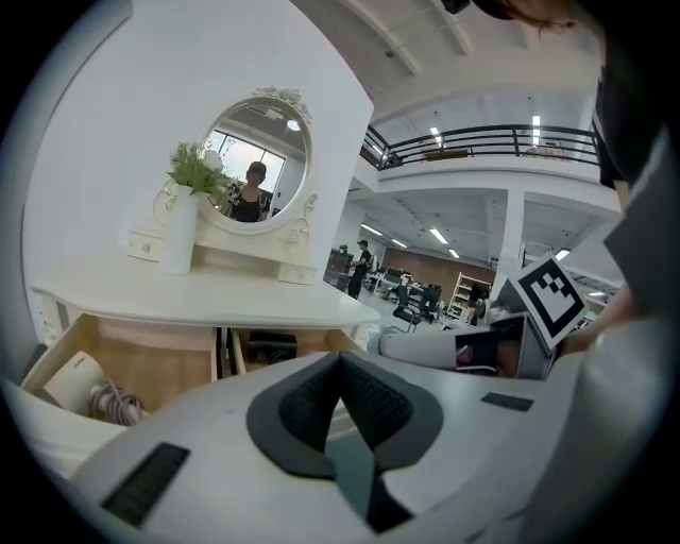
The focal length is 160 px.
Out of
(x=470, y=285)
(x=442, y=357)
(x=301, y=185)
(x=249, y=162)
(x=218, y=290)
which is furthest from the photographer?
(x=470, y=285)

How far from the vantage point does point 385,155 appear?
3.115 meters

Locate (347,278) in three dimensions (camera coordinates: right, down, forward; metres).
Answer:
(0.252, 0.255, 3.992)

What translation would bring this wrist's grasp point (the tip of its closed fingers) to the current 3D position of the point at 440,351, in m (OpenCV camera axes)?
(0.072, 0.011, -0.005)

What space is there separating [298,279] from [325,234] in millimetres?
312

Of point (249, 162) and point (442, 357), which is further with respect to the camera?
point (249, 162)

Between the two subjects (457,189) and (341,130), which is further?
(457,189)

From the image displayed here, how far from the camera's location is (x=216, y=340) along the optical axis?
0.258 metres

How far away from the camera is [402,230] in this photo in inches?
195.74

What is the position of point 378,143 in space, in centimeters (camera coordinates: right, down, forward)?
(91.4, -279.3, 300.0)

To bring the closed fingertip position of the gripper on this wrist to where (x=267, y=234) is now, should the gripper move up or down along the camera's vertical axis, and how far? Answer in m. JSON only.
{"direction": "up", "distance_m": 0.198}

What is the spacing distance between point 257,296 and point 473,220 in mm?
4207

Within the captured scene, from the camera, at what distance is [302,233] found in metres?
0.720

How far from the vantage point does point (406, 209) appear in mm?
3764

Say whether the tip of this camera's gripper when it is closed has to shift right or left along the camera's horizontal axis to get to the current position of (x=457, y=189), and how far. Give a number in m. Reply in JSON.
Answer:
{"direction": "right", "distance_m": 1.750}

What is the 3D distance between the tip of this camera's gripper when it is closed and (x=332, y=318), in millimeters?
313

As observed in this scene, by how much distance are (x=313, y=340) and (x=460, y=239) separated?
5558 mm

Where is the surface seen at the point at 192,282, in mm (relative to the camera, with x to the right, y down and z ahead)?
(-376, 35, 333)

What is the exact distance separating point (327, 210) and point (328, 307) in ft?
1.726

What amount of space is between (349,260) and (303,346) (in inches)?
142.91

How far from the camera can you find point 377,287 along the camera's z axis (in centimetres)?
553.0

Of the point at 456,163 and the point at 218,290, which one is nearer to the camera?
the point at 218,290

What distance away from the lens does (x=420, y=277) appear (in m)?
5.408

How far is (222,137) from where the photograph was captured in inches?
17.43

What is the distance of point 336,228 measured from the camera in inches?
34.62

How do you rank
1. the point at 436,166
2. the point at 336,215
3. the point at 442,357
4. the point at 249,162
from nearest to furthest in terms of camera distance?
the point at 442,357 → the point at 249,162 → the point at 336,215 → the point at 436,166

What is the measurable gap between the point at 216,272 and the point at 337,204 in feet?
2.173
